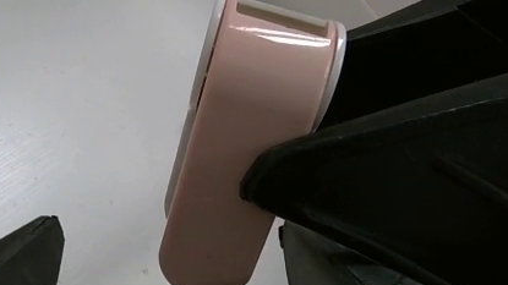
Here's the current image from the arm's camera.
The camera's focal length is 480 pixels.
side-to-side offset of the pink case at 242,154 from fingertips It's 1.6 centimeters right.
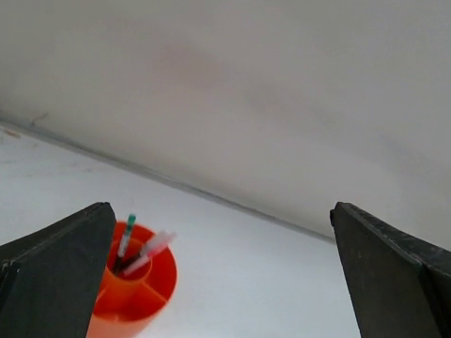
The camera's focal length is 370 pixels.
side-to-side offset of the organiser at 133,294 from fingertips It's 13.1 centimeters left.
